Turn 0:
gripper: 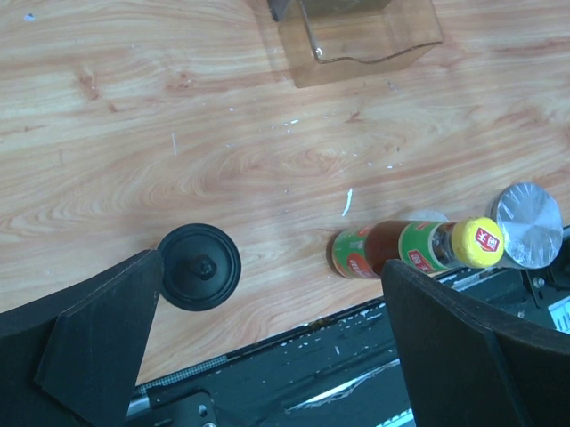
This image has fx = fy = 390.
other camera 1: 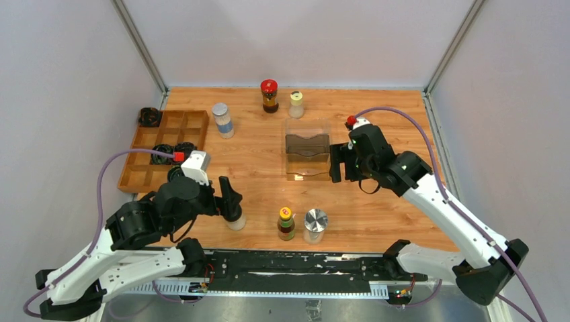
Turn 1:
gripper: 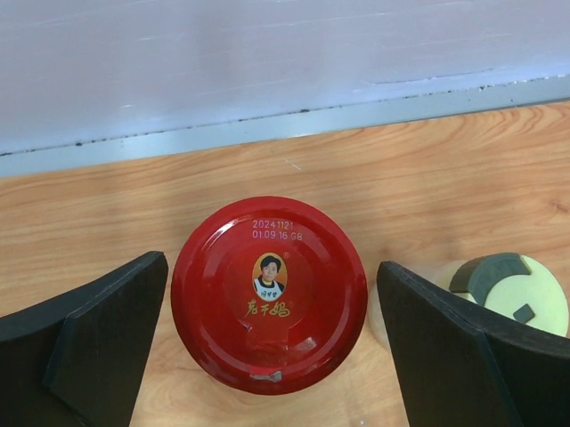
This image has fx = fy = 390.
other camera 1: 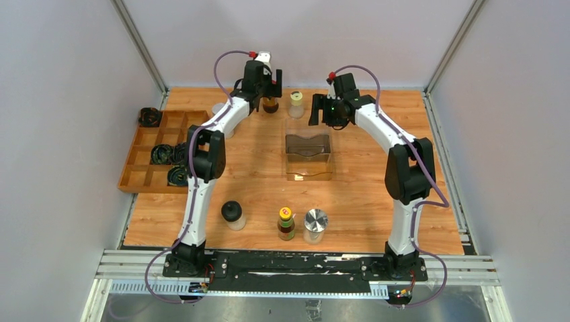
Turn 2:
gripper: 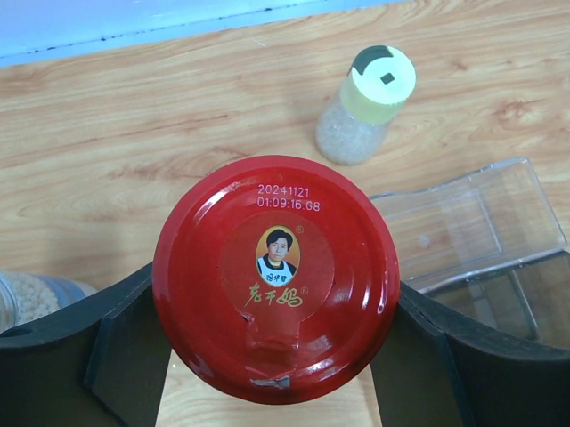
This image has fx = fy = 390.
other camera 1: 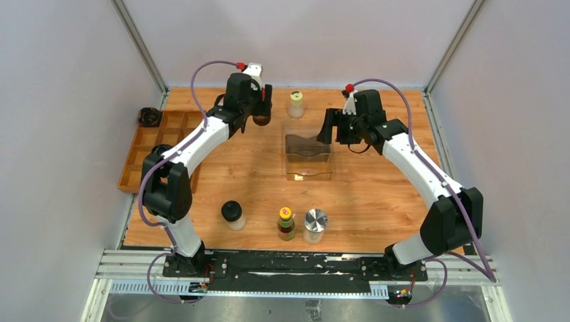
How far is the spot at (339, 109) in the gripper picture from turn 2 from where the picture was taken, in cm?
~30.7 centimetres.
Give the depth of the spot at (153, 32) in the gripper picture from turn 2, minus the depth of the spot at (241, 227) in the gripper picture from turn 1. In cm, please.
27.7 centimetres.
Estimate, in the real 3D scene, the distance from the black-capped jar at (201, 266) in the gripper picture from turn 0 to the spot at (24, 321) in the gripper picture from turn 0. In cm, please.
~18.2 centimetres.
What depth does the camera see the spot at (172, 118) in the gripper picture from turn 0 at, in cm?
~38.2 centimetres.
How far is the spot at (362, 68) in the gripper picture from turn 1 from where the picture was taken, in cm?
~27.9 centimetres.
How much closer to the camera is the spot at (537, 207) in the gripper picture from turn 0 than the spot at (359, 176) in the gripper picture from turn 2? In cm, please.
6.1 centimetres.
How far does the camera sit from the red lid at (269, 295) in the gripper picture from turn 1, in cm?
~12.4 centimetres.
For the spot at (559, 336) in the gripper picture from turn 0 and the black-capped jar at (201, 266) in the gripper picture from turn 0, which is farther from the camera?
The black-capped jar at (201, 266) in the gripper picture from turn 0.
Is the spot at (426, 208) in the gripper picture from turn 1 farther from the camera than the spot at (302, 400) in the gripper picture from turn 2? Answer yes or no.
Yes.
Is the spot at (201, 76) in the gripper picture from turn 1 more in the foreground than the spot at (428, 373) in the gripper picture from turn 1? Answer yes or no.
No.
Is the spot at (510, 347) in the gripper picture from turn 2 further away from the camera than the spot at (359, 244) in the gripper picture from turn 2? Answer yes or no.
No.
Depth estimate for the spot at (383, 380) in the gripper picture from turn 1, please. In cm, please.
~25.4 centimetres.
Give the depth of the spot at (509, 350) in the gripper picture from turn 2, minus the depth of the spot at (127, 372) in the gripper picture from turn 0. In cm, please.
-5.3 centimetres.
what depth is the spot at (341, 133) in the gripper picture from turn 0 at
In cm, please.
~44.1 centimetres.
